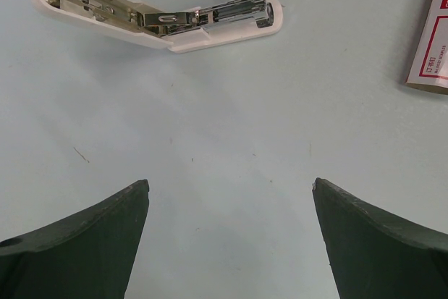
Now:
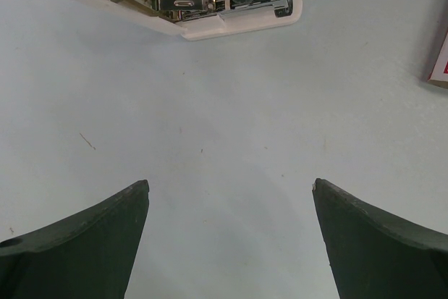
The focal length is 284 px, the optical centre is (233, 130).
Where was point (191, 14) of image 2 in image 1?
[176, 28]
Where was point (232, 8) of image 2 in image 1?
[215, 21]
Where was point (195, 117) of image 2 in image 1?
[184, 127]
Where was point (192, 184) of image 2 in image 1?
[184, 193]
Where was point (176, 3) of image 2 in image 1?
[160, 18]
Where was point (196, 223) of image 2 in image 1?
[189, 231]
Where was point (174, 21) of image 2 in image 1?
[160, 35]
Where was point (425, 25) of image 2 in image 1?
[400, 31]
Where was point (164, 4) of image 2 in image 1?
[149, 20]
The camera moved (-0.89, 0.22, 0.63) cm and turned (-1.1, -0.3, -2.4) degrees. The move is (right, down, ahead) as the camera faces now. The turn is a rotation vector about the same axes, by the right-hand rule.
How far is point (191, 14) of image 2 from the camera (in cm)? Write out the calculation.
Same point in image 1: (176, 28)
Lens distortion: small
With the camera's turn undone = (176, 28) rotated by (1.1, 0.3, 2.4) degrees = (182, 20)
Parallax in x = 182 - 191 = -9 px, too small to triangulate
Depth: about 21.9 cm
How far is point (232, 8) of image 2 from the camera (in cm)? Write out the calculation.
Same point in image 1: (215, 21)
Lens distortion: small
With the camera's turn undone = (215, 21) rotated by (1.1, 0.3, 2.4) degrees = (221, 14)
Parallax in x = 221 - 232 = -11 px
Pixels from centre = 221 - 233 = -12 px
Depth = (focal length * move right - pixels from centre * move ahead) / parallax = (284 * (-0.89) - (-12) * 0.63) / (-11) = (-252.76 - (-7.56)) / (-11) = -245.2 / (-11) = 22.3 cm
